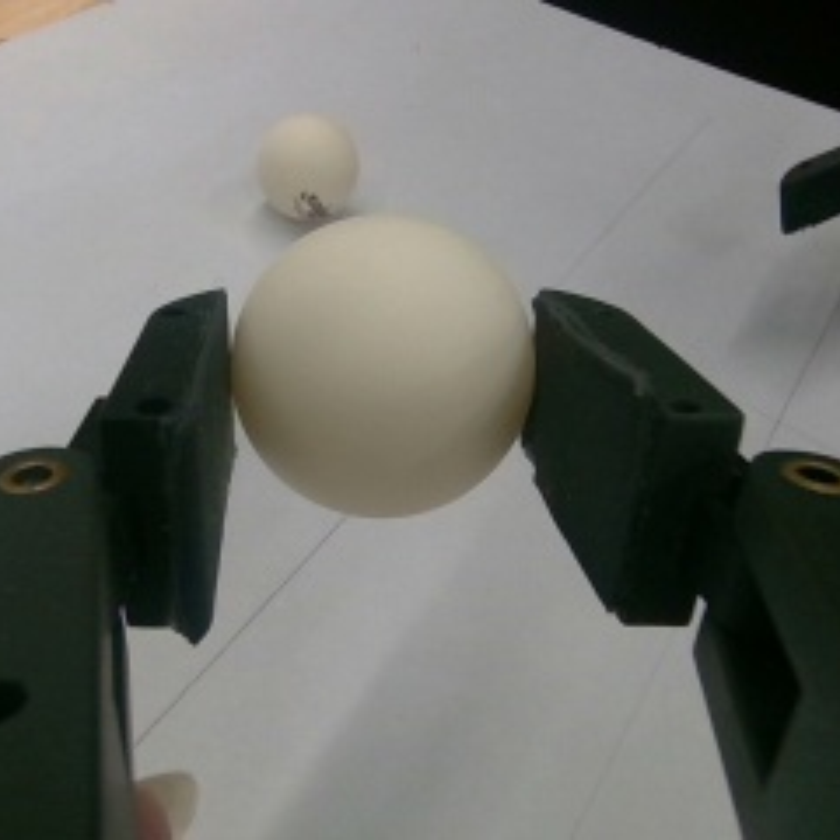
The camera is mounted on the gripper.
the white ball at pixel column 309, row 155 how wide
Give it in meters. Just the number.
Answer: 0.036
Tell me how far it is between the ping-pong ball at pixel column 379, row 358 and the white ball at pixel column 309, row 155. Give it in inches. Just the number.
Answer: 8.1
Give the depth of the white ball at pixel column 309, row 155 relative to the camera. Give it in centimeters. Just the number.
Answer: 28.0
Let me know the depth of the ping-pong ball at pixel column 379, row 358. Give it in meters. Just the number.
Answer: 0.095
